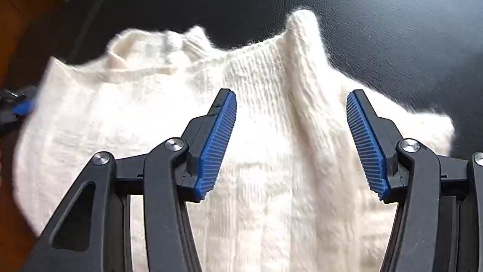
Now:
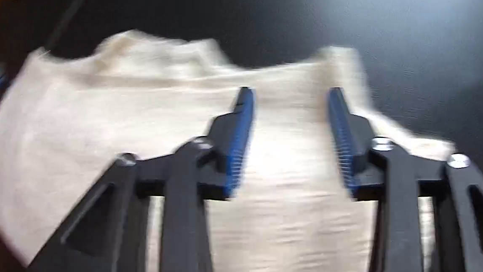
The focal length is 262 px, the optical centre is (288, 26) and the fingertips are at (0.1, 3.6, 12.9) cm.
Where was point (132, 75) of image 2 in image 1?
[136, 68]
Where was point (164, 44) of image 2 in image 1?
[161, 36]
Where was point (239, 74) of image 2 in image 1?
[226, 54]
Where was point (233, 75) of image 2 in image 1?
[221, 57]
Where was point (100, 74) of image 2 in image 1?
[110, 71]
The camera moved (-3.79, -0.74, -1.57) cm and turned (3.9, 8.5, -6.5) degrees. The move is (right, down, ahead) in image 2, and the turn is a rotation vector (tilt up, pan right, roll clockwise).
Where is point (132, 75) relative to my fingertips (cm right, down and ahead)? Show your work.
In image 1: (136, 68)
Lens distortion: noticeable, but triangulation still works here
With the camera's turn undone = (136, 68) rotated by (-3.9, -8.5, 6.5) degrees = (71, 70)
Disparity in x = 71 - 132 = -61 px
Pixels from centre = 71 - 288 = -217 px
Depth = (focal length * move right - pixels from centre * move ahead) / disparity = (262 * (-3.79) - (-217) * (-1.57)) / (-61) = (-992.98 - 340.69) / (-61) = -1333.67 / (-61) = 21.9 cm
Right of the camera: about -15.2 cm
Down from the camera: about 4.7 cm
Offset = (right, down, depth) - fingertips = (-15.2, 4.7, 21.9) - (0.1, 3.6, 12.9) = (-15.3, 1.1, 9.0) cm
Between the fingers? no
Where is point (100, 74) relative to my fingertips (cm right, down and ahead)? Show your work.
In image 1: (110, 71)
Lens distortion: noticeable, but triangulation still works here
With the camera's turn undone = (110, 71) rotated by (-3.9, -8.5, 6.5) degrees = (38, 71)
Disparity in x = 38 - 100 = -62 px
Pixels from centre = 38 - 288 = -250 px
Depth = (focal length * move right - pixels from centre * move ahead) / disparity = (262 * (-3.79) - (-250) * (-1.57)) / (-62) = (-992.98 - 392.5) / (-62) = -1385.48 / (-62) = 22.3 cm
Right of the camera: about -20.2 cm
Down from the camera: about 5.1 cm
Offset = (right, down, depth) - fingertips = (-20.2, 5.1, 22.3) - (0.1, 3.6, 12.9) = (-20.3, 1.5, 9.4) cm
Between the fingers? no
